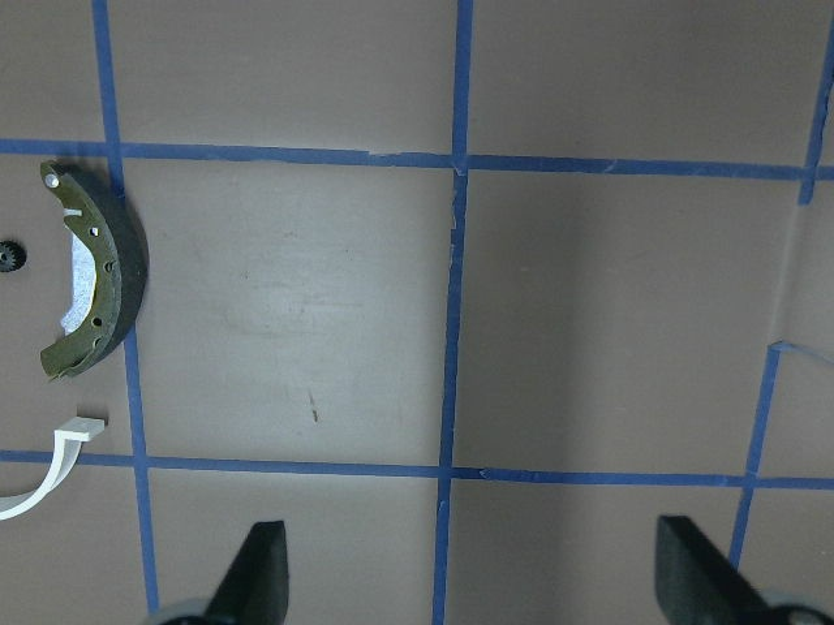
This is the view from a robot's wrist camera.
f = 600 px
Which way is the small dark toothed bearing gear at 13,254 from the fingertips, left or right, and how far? 300 mm left.
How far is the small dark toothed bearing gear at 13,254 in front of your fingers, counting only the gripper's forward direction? 274 mm.
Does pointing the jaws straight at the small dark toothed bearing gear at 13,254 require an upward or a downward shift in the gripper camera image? Up.
